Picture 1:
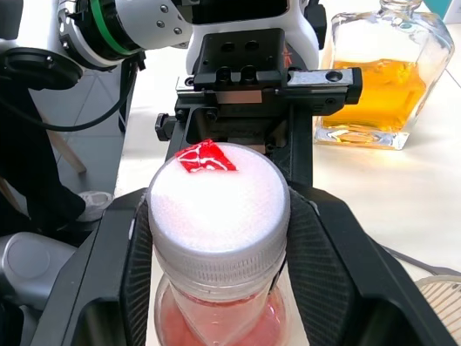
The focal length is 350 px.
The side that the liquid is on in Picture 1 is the right.
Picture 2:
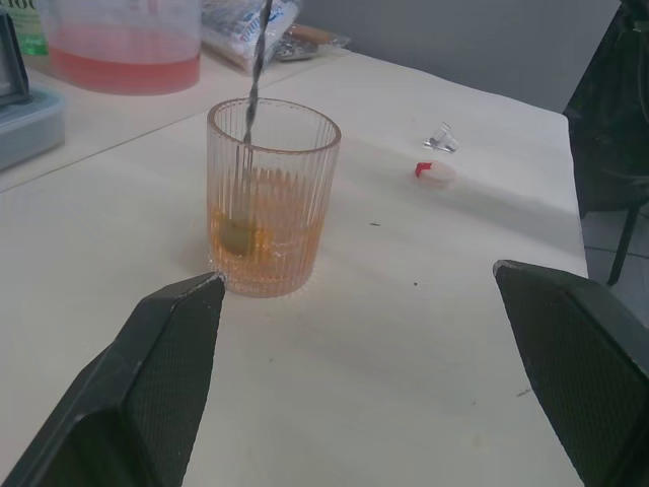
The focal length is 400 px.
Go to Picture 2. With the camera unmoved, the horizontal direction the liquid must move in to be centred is right.
